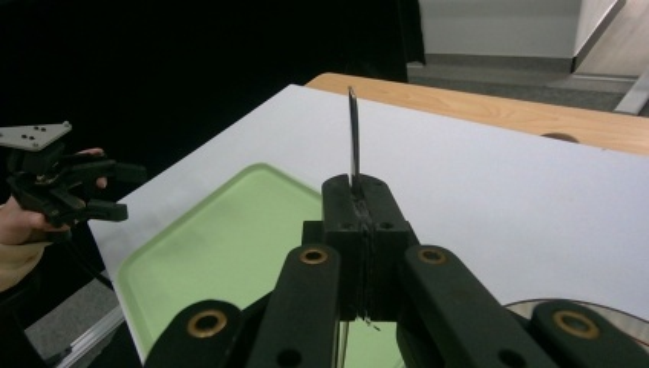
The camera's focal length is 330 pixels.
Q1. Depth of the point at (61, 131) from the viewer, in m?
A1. The point at (61, 131) sits about 0.395 meters away.

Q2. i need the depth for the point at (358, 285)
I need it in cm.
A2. 8.2 centimeters or so.

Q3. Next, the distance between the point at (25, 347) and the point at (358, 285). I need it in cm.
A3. They're about 64.1 centimeters apart.

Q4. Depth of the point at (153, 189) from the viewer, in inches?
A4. It's roughly 24.0 inches from the lens.

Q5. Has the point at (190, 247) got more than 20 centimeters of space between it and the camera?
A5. yes

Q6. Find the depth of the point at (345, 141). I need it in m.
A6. I'd say 0.536 meters.

